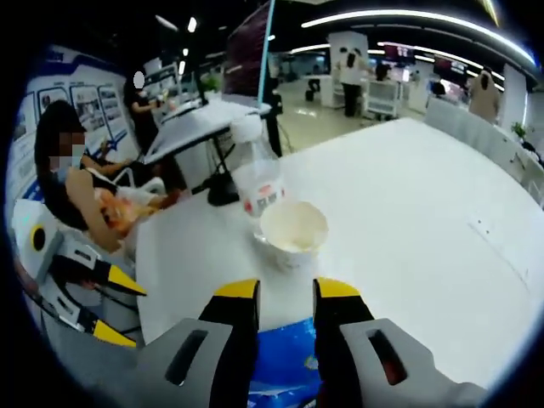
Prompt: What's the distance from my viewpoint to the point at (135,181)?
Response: 47.5 in

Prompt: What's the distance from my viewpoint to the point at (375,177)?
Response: 13.8 in

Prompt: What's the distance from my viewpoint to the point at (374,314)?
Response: 6.2 in

